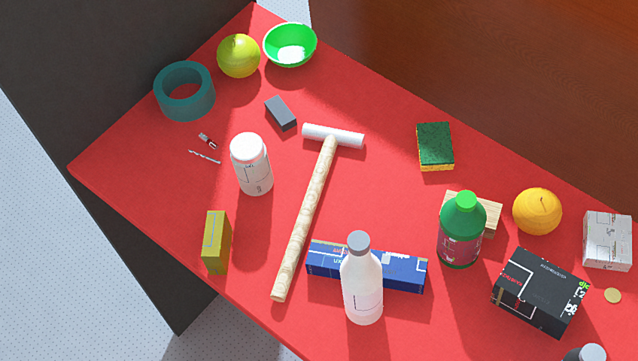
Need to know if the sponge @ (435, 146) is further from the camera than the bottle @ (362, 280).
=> yep
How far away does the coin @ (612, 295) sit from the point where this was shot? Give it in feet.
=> 3.8 feet
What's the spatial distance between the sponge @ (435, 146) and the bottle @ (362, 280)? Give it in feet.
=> 1.2 feet
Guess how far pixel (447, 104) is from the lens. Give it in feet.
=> 5.5 feet
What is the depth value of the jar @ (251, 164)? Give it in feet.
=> 4.0 feet
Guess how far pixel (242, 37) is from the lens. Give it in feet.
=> 4.6 feet
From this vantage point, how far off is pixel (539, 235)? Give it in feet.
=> 4.0 feet
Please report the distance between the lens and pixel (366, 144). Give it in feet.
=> 4.4 feet
